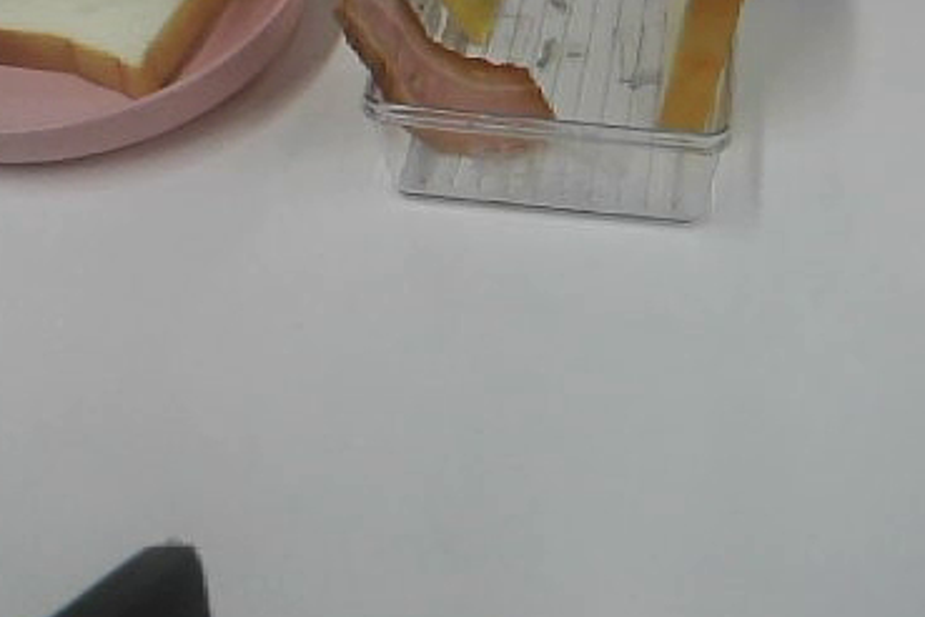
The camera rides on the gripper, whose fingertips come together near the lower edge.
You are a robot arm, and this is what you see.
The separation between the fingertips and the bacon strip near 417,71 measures 37.2 centimetres.
